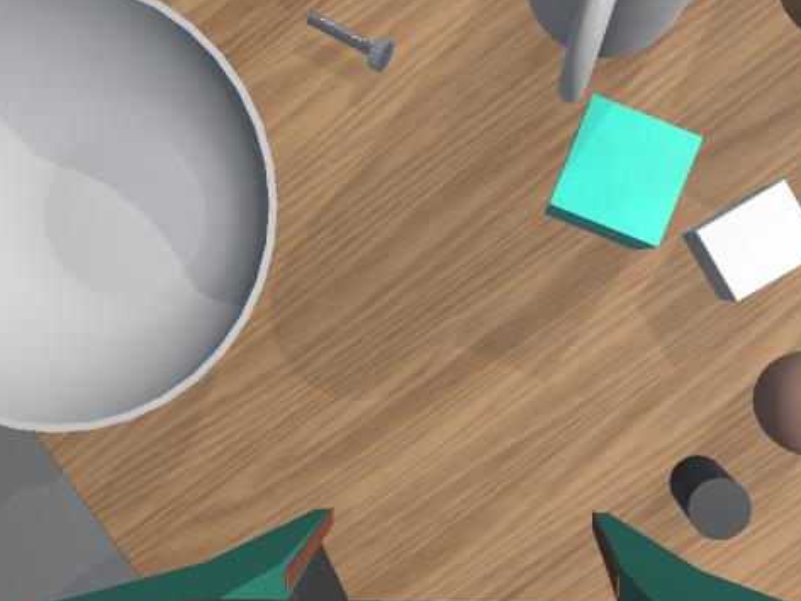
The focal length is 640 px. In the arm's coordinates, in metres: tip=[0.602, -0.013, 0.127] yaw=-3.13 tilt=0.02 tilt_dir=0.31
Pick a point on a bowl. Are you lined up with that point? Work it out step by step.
Bowl: at (97, 202)
Where the gripper would land: (486, 406)
Gap right in the image ≈ -0.176 m
Gap up in the image ≈ 0.090 m
Image right, in the arm's axes = (cos(yaw), sin(yaw)) = (cos(-3.13), sin(-3.13)) = (-1.000, -0.012)
Image up, in the arm's axes = (-sin(yaw), cos(yaw)) = (0.012, -1.000)
Move = gap right × image right + gap up × image up = -0.176 × (-1.000, -0.012) + 0.090 × (0.012, -1.000) = (0.177, -0.088) m
New position = tip + move = (0.602, -0.013) + (0.177, -0.088) = (0.779, -0.101) m
Distance to move = √(0.177² + (-0.088)²) = 0.198 m
Lined up (within 0.02 m)? 0.198 ≥ 0.02, so no
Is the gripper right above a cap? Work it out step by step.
Cap: at (710, 498)
Where the gripper would land: (486, 406)
Gap right in the image ≈ 0.092 m
Gap up in the image ≈ -0.029 m
Image right, in the arm's axes = (cos(yaw), sin(yaw)) = (cos(-3.13), sin(-3.13)) = (-1.000, -0.012)
Image up, in the arm's axes = (-sin(yaw), cos(yaw)) = (0.012, -1.000)
Move = gap right × image right + gap up × image up = 0.092 × (-1.000, -0.012) + (-0.029) × (0.012, -1.000) = (-0.092, 0.028) m
New position = tip + move = (0.602, -0.013) + (-0.092, 0.028) = (0.510, 0.015) m
Distance to move = √((-0.092)² + 0.028²) = 0.096 m
Lined up (within 0.02 m)? 0.096 ≥ 0.02, so no
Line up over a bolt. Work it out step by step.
Bolt: at (374, 53)
Where the gripper would land: (486, 406)
Gap right in the image ≈ -0.049 m
Gap up in the image ≈ 0.153 m
Image right, in the arm's axes = (cos(yaw), sin(yaw)) = (cos(-3.13), sin(-3.13)) = (-1.000, -0.012)
Image up, in the arm's axes = (-sin(yaw), cos(yaw)) = (0.012, -1.000)
Move = gap right × image right + gap up × image up = -0.049 × (-1.000, -0.012) + 0.153 × (0.012, -1.000) = (0.051, -0.152) m
New position = tip + move = (0.602, -0.013) + (0.051, -0.152) = (0.653, -0.165) m
Distance to move = √(0.051² + (-0.152)²) = 0.160 m
Lined up already (within 0.02 m)? 0.160 ≥ 0.02, so no
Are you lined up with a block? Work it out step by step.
Block: at (752, 241)
Where the gripper would land: (486, 406)
Gap right in the image ≈ 0.109 m
Gap up in the image ≈ 0.074 m
Image right, in the arm's axes = (cos(yaw), sin(yaw)) = (cos(-3.13), sin(-3.13)) = (-1.000, -0.012)
Image up, in the arm's axes = (-sin(yaw), cos(yaw)) = (0.012, -1.000)
Move = gap right × image right + gap up × image up = 0.109 × (-1.000, -0.012) + 0.074 × (0.012, -1.000) = (-0.108, -0.075) m
New position = tip + move = (0.602, -0.013) + (-0.108, -0.075) = (0.494, -0.088) m
Distance to move = √((-0.108)² + (-0.075)²) = 0.131 m
Lined up (within 0.02 m)? 0.131 ≥ 0.02, so no
